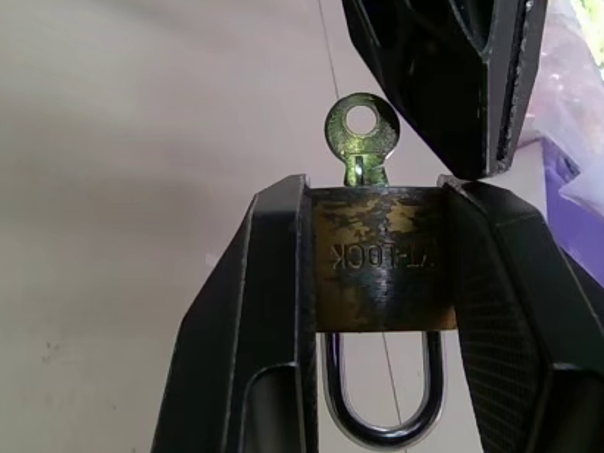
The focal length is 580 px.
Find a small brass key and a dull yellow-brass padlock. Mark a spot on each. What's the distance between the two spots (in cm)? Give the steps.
Small brass key: at (362, 136), depth ≈ 10.5 cm
Dull yellow-brass padlock: at (376, 261), depth ≈ 9.5 cm
Offset across the image ≈ 2.1 cm
Depth offset = 10.5 − 9.5 = 1.0 cm
Straight-line distance = √(offset across the image² + depth offset²) = √(2.1² + 1.0²) = 2.3 cm
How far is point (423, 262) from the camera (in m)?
0.09
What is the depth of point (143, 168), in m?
0.24
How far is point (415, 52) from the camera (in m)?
0.09
